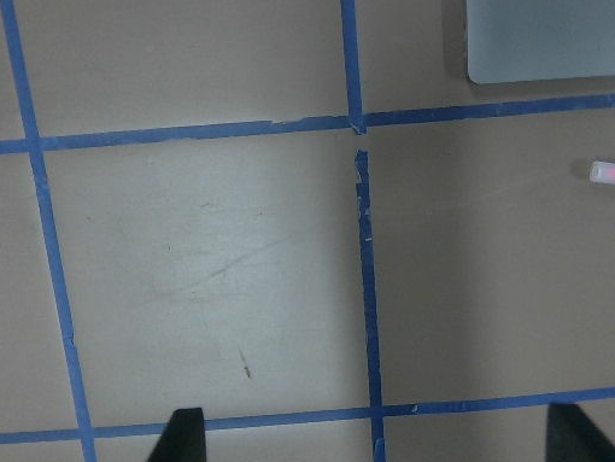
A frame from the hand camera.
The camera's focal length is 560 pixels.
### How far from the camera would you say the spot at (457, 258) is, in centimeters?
43.6 centimeters

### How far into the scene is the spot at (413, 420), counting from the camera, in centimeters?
47.0 centimeters

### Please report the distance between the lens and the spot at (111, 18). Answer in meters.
0.400 meters

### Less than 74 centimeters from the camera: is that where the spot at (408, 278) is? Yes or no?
Yes

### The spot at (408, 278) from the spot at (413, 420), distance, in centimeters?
12.5 centimeters

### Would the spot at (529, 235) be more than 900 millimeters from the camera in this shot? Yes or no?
No

